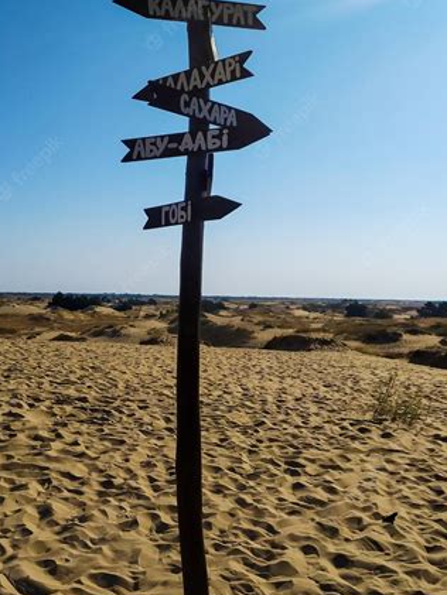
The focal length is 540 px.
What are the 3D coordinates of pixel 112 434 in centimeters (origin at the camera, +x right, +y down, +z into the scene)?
(-156, 191, 754)

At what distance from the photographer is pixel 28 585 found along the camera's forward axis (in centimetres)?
389

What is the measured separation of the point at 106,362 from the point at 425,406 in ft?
25.5

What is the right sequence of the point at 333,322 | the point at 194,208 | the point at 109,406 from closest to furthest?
1. the point at 194,208
2. the point at 109,406
3. the point at 333,322

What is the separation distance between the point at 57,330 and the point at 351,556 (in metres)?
24.7

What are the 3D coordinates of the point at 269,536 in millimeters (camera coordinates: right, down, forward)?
(402, 2128, 4916)

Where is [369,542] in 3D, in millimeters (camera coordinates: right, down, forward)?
(1288, 2165, 4948)

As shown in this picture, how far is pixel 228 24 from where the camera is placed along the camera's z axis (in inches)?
128

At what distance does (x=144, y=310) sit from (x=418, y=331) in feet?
97.8

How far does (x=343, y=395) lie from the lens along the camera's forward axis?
37.8 ft

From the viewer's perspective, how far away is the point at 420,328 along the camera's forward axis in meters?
31.6

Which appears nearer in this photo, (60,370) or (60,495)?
(60,495)

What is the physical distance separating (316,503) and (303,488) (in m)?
0.40

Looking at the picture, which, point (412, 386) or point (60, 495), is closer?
point (60, 495)

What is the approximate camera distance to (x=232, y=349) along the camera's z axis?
21191 mm

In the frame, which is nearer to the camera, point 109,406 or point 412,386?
point 109,406

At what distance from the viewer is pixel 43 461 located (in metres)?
6.26

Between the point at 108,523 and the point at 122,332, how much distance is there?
834 inches

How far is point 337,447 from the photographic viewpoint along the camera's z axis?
767 cm

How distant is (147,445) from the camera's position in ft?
23.5

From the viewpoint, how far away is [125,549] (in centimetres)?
453

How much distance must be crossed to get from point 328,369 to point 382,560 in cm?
1100

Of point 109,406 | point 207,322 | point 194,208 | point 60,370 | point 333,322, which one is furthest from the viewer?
point 333,322
